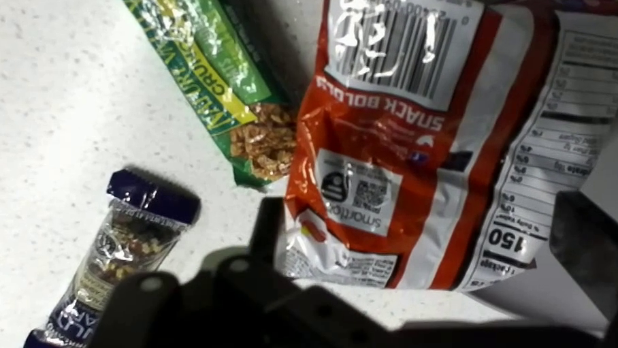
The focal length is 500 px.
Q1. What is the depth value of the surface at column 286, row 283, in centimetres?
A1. 10.8 centimetres

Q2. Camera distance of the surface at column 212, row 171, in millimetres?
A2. 251 millimetres

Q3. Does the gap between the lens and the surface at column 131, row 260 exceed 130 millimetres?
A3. yes

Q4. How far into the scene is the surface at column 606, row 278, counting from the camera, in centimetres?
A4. 13.0 centimetres

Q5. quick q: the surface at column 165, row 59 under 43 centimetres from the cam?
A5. yes

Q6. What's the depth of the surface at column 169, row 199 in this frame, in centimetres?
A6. 25.8 centimetres

